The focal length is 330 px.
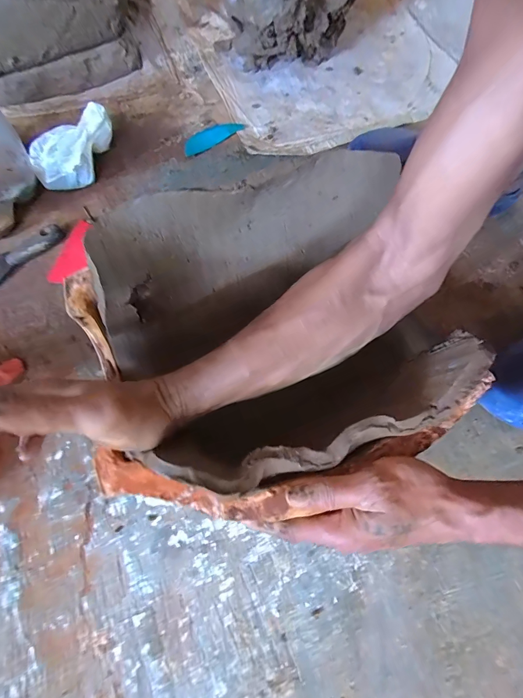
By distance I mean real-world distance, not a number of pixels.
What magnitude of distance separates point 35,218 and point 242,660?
2.112 ft

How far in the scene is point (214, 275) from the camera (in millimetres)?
349

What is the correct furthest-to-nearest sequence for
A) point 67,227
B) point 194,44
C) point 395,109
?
point 194,44 → point 395,109 → point 67,227

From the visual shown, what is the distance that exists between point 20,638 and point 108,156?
65.7 cm

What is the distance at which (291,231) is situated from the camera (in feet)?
1.115

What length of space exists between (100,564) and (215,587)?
0.422 feet

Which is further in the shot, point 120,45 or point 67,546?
point 120,45

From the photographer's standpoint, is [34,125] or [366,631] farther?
[34,125]

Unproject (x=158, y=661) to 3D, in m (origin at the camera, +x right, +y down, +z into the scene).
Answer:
(-0.103, 0.313, 0.335)

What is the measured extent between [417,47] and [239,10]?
13.90 inches

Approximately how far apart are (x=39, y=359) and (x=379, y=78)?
2.480 ft

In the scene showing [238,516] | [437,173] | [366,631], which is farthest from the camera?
[366,631]

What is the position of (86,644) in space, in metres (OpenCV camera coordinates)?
(-0.178, 0.301, 0.340)

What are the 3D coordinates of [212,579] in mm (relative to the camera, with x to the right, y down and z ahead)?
(-53, 248, 357)

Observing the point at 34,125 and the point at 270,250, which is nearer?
the point at 270,250

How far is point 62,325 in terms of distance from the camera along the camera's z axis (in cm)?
45.8

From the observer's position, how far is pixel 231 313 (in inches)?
14.05

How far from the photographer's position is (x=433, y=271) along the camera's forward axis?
27.9 centimetres

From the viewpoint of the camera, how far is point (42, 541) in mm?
369

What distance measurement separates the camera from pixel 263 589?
353 millimetres

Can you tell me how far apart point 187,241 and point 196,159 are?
313 millimetres

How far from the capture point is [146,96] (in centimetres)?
61.4

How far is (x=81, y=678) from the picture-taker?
33.0 centimetres
